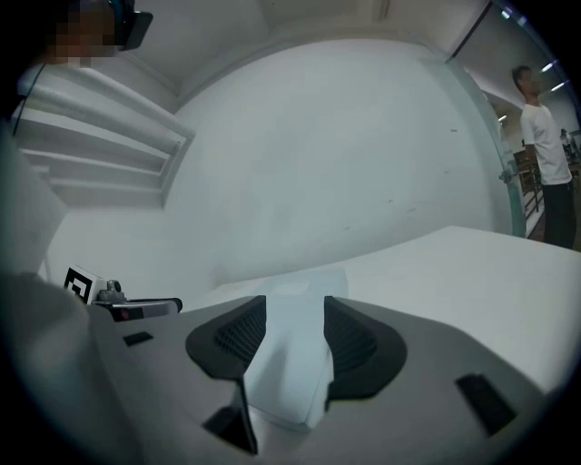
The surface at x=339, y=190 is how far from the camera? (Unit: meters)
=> Around 0.668 m.
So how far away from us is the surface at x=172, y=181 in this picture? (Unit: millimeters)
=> Around 851 mm.
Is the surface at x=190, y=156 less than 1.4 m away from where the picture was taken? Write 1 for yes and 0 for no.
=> 1
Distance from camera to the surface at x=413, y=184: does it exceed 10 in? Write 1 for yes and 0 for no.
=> 1
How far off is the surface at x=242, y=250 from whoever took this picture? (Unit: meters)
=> Around 0.817 m.
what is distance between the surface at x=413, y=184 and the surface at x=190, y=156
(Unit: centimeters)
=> Around 145.1 cm.
